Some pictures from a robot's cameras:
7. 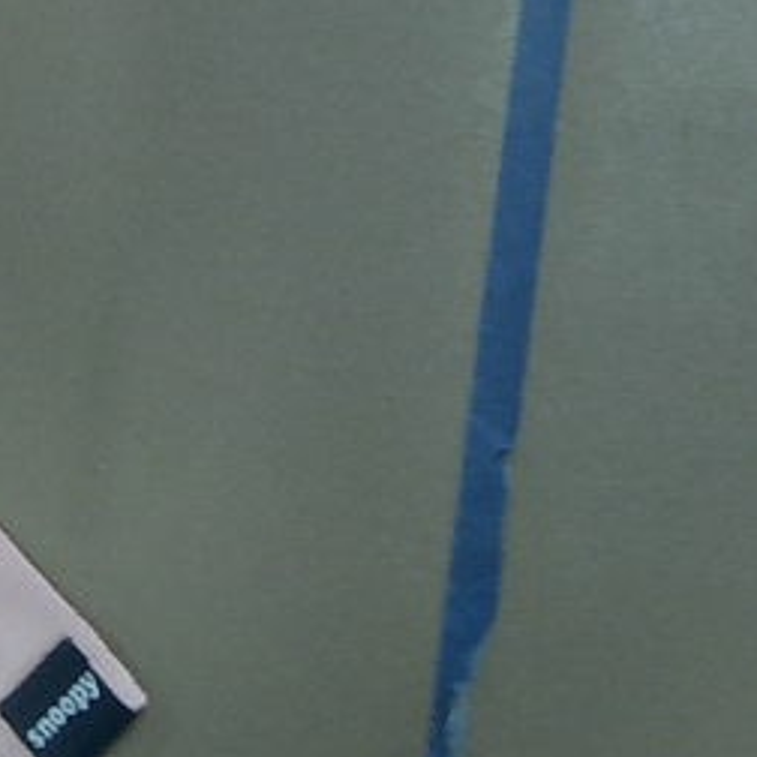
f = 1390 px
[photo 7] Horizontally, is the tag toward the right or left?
Left.
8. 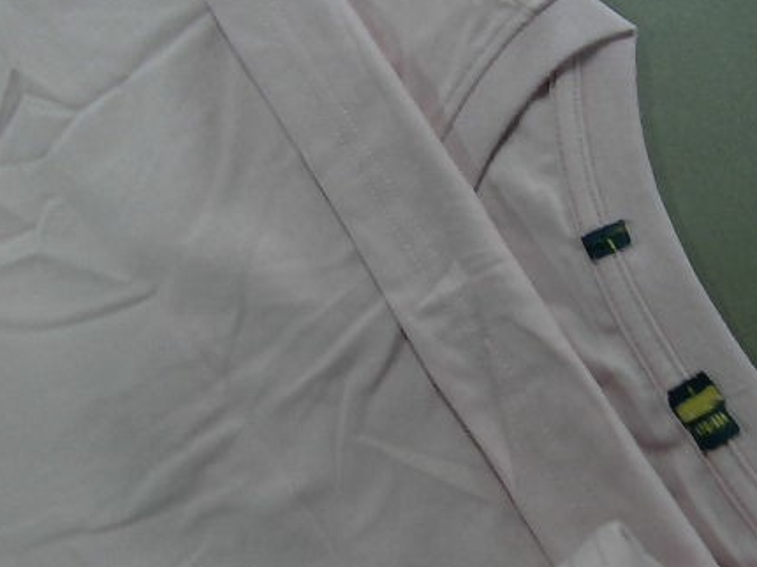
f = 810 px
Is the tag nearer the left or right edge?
Right.
